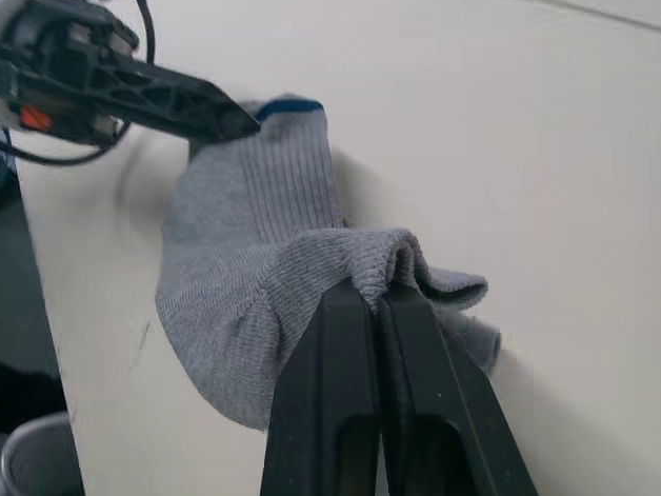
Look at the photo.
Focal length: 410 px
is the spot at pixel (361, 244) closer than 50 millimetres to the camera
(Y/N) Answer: N
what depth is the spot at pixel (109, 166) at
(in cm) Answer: I'd say 30.2 centimetres.
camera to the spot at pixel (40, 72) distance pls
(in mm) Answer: I'd estimate 170 millimetres.
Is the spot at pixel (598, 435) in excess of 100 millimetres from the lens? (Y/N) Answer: Y
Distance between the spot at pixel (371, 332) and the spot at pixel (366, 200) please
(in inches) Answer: The distance is about 6.3 inches.
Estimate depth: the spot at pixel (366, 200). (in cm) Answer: Depth: 22.7 centimetres.
